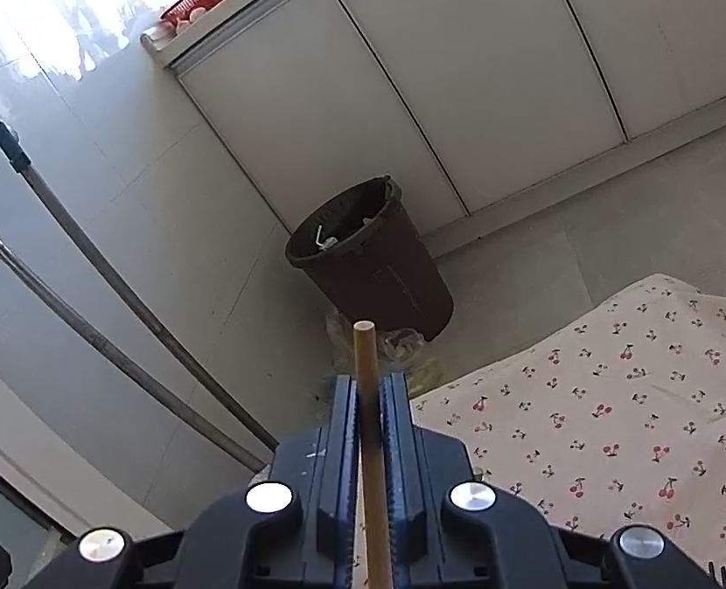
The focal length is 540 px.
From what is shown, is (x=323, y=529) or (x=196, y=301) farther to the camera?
(x=196, y=301)

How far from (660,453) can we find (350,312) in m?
0.774

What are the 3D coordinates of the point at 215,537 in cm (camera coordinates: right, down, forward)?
(-2.0, 3.3, 6.6)

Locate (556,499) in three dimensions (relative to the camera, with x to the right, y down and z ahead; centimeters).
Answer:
(15.4, 16.6, 39.1)

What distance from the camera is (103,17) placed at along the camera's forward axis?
0.918 m

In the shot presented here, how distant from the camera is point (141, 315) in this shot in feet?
2.207

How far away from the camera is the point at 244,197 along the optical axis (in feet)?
3.876

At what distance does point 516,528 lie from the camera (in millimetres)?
67

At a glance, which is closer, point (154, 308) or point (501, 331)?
point (154, 308)

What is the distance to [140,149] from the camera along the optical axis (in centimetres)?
91.8

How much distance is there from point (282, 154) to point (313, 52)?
24.5 cm

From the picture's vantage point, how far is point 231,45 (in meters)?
1.034

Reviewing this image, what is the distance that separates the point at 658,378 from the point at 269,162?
0.981 metres

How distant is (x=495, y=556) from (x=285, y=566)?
0.028m

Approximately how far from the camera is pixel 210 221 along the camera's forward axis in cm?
104.1

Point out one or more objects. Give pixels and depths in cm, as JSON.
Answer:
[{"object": "cherry-print cloth", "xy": [688, 426], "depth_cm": 36.1}]

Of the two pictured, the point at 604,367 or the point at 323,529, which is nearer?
the point at 323,529

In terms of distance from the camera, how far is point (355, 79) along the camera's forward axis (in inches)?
41.49
